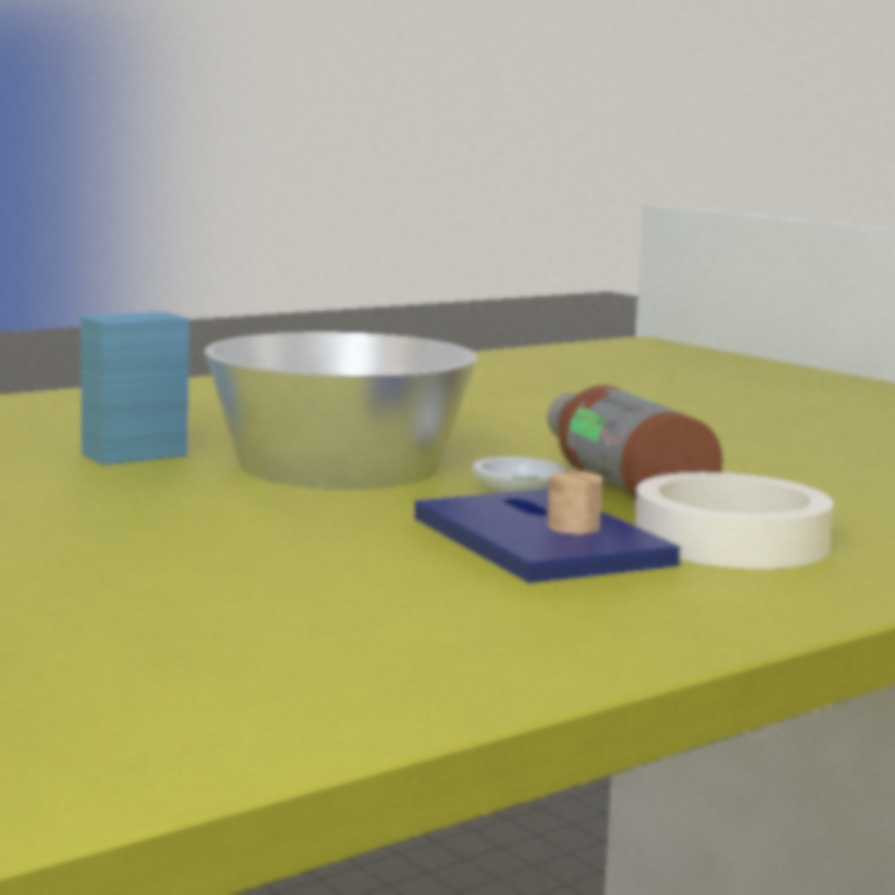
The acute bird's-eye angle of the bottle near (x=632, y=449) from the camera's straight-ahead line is 21 deg.
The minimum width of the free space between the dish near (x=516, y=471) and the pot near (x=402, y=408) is 2.1 centimeters.
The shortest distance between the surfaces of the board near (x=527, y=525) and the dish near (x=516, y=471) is 1.9 centimeters.
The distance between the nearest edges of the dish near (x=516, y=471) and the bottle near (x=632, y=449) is 0.9 centimeters.
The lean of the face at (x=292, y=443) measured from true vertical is 18 deg.
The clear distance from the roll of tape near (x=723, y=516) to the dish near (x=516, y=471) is 6.9 centimeters.
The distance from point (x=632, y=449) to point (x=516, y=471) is 10.0 centimeters.
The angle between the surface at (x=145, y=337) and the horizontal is 90 deg.
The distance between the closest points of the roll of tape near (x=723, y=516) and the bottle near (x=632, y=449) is 0.4 centimeters.
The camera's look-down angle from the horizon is 12 deg.
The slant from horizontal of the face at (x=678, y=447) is 90 deg.
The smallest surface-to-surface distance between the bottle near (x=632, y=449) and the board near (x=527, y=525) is 3.1 centimeters.
